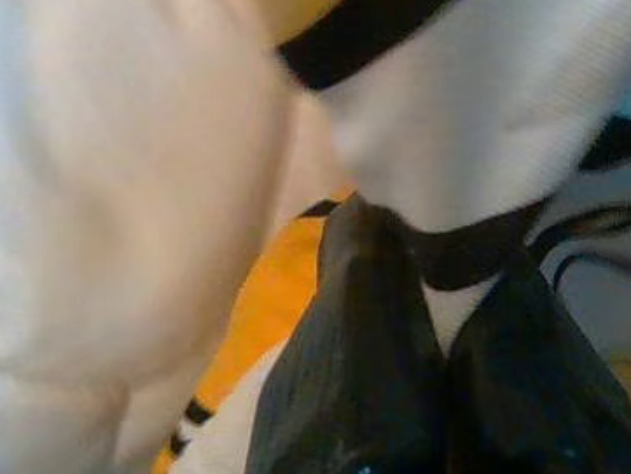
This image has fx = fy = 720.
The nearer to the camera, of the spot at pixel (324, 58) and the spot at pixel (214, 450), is the spot at pixel (324, 58).
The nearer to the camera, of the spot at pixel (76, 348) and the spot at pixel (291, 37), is the spot at pixel (291, 37).
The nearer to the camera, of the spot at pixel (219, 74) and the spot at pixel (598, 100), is the spot at pixel (598, 100).
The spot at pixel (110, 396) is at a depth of 17cm.
